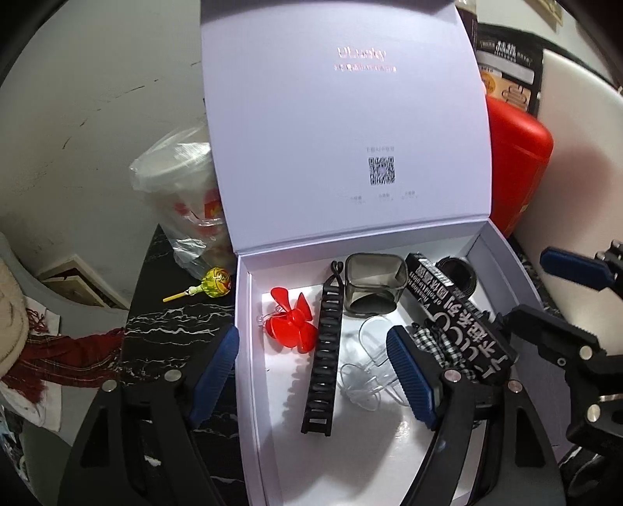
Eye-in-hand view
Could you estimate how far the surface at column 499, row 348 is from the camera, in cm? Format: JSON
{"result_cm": 11.1}
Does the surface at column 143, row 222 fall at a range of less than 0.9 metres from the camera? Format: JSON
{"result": true}
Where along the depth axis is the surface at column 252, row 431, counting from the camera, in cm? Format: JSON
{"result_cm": 10.9}
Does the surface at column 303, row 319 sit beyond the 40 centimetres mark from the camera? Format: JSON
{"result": false}
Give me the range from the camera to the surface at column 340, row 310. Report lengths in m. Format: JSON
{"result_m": 0.166}
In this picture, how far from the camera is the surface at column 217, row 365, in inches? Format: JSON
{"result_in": 3.4}
